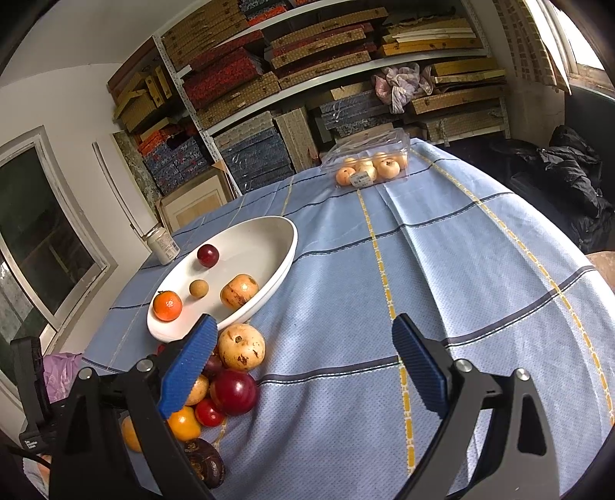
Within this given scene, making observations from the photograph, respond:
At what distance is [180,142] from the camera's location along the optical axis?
1469mm

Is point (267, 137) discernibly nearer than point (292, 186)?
No

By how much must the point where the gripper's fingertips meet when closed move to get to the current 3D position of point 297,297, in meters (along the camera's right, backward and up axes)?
(-0.008, -0.125, -0.011)

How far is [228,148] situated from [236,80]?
454 mm

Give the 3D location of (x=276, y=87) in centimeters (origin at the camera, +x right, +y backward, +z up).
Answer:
(-15.3, -106.5, 91.3)

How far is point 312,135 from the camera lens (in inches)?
50.96

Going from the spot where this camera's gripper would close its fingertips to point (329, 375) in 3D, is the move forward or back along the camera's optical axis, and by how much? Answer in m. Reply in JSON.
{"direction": "forward", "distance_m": 0.040}

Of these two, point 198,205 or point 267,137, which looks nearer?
point 267,137

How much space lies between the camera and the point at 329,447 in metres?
0.121

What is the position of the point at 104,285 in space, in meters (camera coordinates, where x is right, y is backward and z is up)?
(-1.203, -1.040, -0.195)

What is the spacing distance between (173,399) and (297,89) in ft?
4.543

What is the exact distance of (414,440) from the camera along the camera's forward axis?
102 millimetres

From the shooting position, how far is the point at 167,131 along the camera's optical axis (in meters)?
1.399

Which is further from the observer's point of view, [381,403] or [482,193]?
[482,193]

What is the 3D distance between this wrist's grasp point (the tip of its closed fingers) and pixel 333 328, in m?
0.089

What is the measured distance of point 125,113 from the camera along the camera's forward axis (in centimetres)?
115.7

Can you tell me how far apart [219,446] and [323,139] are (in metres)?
1.521

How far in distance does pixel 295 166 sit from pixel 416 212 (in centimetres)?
120.6

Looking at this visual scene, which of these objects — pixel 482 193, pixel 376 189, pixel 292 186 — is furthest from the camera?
pixel 292 186

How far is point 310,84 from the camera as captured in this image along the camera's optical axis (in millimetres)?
1051

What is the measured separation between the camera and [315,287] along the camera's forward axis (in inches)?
10.25

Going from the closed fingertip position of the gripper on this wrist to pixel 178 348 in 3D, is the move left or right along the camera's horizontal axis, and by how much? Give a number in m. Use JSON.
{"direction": "left", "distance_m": 0.052}

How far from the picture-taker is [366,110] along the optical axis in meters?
1.111

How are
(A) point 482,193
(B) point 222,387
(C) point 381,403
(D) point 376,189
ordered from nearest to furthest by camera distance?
(C) point 381,403 < (B) point 222,387 < (A) point 482,193 < (D) point 376,189

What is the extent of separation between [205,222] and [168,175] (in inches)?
46.66

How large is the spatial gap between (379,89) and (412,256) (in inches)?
47.71

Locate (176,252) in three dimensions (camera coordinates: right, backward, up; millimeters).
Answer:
(-328, -547, 2)
